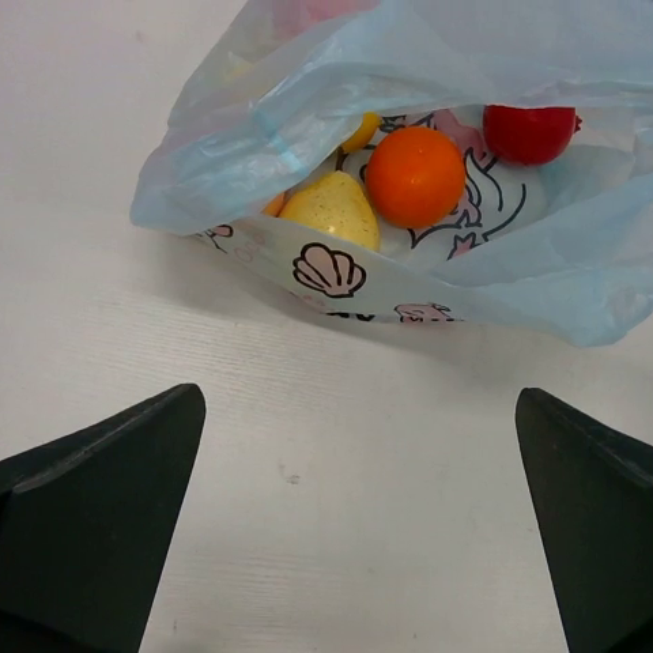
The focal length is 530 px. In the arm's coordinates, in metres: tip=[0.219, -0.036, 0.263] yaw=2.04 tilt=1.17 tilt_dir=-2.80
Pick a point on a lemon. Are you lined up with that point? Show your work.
Lemon: pixel (333, 211)
Where the gripper would land if lowered vertically: (271, 445)
Error right in the picture ~ 0.025 m
Error up in the picture ~ 0.150 m
Picture right, in the arm's axes = (cos(yaw), sin(yaw)) = (cos(2.04), sin(2.04)) = (-0.452, 0.892)
Picture up, in the arm's axes = (-sin(yaw), cos(yaw)) = (-0.892, -0.452)
Move = error right * picture right + error up * picture up = 0.025 * (-0.452, 0.892) + 0.150 * (-0.892, -0.452) = (-0.145, -0.045) m
Target = tip + move = (0.219, -0.036) + (-0.145, -0.045) = (0.074, -0.081) m
Distance to move = sqrt((-0.145)**2 + (-0.045)**2) = 0.152 m
Lined up (within 0.02 m)? 0.152 >= 0.02, so no
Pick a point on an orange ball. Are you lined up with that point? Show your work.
Orange ball: pixel (415, 174)
Where the gripper would land if lowered vertically: (271, 445)
Error right in the picture ~ 0.082 m
Error up in the picture ~ 0.183 m
Picture right, in the arm's axes = (cos(yaw), sin(yaw)) = (cos(2.04), sin(2.04)) = (-0.452, 0.892)
Picture up, in the arm's axes = (-sin(yaw), cos(yaw)) = (-0.892, -0.452)
Move = error right * picture right + error up * picture up = 0.082 * (-0.452, 0.892) + 0.183 * (-0.892, -0.452) = (-0.200, -0.010) m
Target = tip + move = (0.219, -0.036) + (-0.200, -0.010) = (0.019, -0.046) m
Distance to move = sqrt((-0.200)**2 + (-0.010)**2) = 0.200 m
Lined up (within 0.02 m)? 0.200 >= 0.02, so no
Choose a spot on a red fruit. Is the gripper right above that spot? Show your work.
Red fruit: pixel (528, 131)
Where the gripper would land if lowered vertically: (271, 445)
Error right in the picture ~ 0.173 m
Error up in the picture ~ 0.236 m
Picture right, in the arm's axes = (cos(yaw), sin(yaw)) = (cos(2.04), sin(2.04)) = (-0.452, 0.892)
Picture up, in the arm's axes = (-sin(yaw), cos(yaw)) = (-0.892, -0.452)
Move = error right * picture right + error up * picture up = 0.173 * (-0.452, 0.892) + 0.236 * (-0.892, -0.452) = (-0.289, 0.048) m
Target = tip + move = (0.219, -0.036) + (-0.289, 0.048) = (-0.070, 0.012) m
Distance to move = sqrt((-0.289)**2 + 0.048**2) = 0.293 m
Lined up (within 0.02 m)? 0.293 >= 0.02, so no
